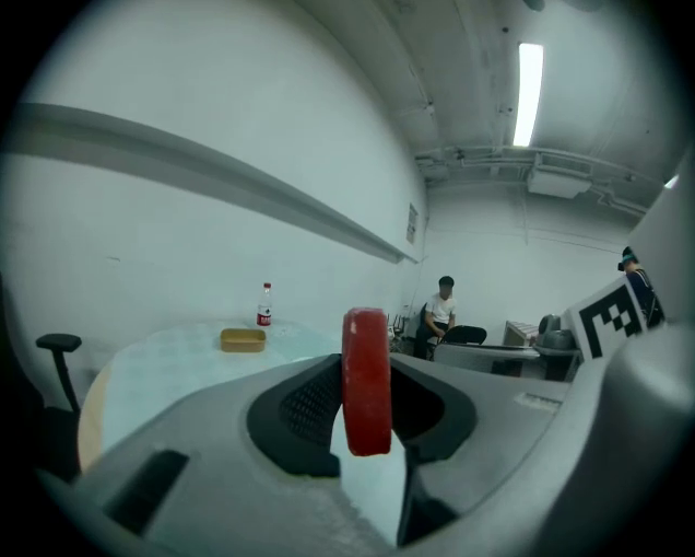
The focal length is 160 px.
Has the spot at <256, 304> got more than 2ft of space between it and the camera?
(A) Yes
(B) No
(A) Yes
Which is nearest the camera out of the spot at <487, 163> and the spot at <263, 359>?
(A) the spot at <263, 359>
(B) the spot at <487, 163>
(A) the spot at <263, 359>
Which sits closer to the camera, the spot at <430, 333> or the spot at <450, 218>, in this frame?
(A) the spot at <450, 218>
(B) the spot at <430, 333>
(B) the spot at <430, 333>
